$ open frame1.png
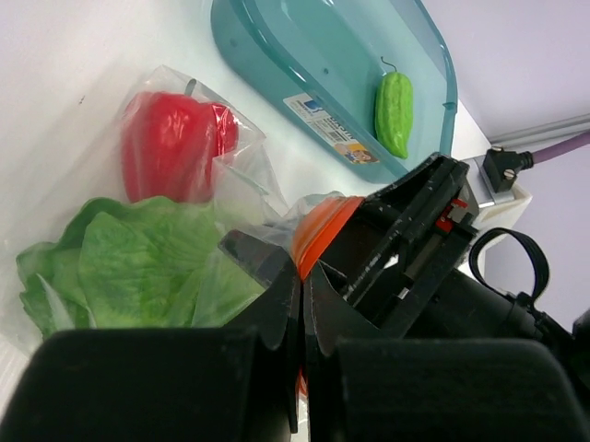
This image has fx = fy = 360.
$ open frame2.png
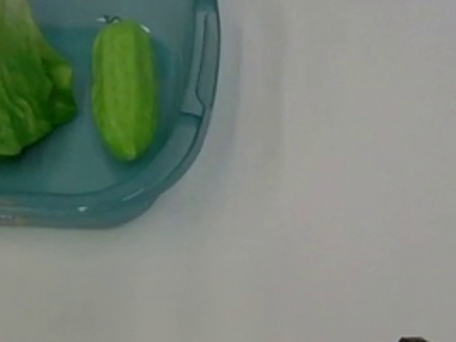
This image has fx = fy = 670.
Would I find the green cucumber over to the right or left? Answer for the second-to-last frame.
Right.

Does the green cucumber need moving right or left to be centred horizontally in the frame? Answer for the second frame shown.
Right.

